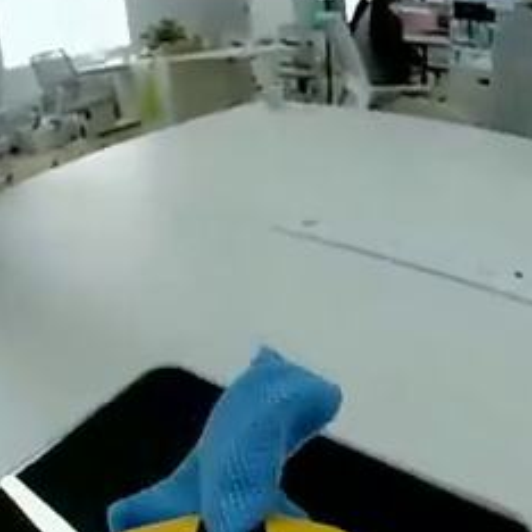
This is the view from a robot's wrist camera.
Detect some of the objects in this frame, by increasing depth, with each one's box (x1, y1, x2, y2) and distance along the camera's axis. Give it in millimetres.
- white desk: [80, 43, 296, 125], 3689 mm
- gray office chair: [30, 50, 118, 134], 3703 mm
- green potted plant: [141, 18, 198, 55], 3774 mm

